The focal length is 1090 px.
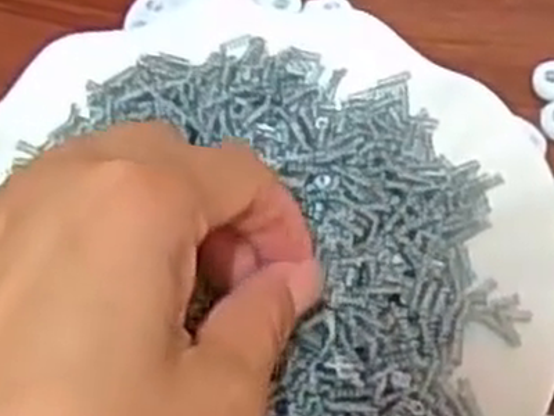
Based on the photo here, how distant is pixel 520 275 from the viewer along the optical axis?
1.012 ft

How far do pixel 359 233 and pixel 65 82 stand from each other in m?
0.105

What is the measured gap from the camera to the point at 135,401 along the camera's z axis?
0.229m

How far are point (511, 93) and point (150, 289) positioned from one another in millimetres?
170

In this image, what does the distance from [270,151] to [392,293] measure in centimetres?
5.7

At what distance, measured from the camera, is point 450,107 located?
13.21 inches

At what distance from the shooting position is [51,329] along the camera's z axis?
231 millimetres

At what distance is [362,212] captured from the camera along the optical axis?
0.320 meters

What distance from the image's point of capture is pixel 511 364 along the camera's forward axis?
297 millimetres

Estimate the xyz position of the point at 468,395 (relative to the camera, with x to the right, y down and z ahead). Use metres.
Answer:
(0.052, 0.051, 0.295)

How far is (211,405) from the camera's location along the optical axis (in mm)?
242

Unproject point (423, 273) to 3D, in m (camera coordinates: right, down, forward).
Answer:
(0.042, 0.019, 0.312)

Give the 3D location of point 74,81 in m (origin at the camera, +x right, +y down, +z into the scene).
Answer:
(-0.062, -0.040, 0.347)

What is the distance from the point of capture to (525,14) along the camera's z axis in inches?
15.06

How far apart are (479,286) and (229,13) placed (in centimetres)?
13.0

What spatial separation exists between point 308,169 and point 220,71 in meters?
0.045

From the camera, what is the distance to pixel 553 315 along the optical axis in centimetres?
30.3

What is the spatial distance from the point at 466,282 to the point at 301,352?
5.2 centimetres
